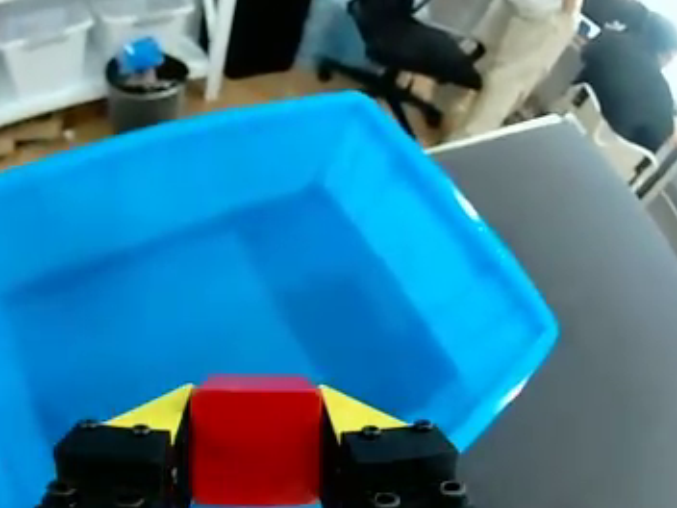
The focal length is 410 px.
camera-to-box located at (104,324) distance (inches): 6.5
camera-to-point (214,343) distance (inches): 7.2
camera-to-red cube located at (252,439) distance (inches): 3.7
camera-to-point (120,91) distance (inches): 35.6
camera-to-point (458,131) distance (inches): 64.1
